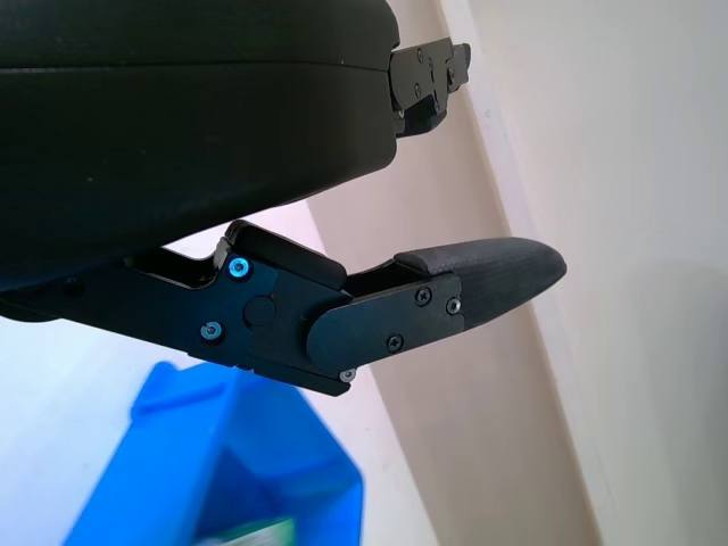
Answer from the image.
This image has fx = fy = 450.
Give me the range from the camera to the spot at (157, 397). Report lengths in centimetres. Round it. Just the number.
24
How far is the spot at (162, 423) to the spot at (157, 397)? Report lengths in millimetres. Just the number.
17
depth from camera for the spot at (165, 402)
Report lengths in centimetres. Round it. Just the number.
23
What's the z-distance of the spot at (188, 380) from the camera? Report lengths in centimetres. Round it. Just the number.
24
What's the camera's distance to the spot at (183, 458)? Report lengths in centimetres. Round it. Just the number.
20
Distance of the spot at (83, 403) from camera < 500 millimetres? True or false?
True.
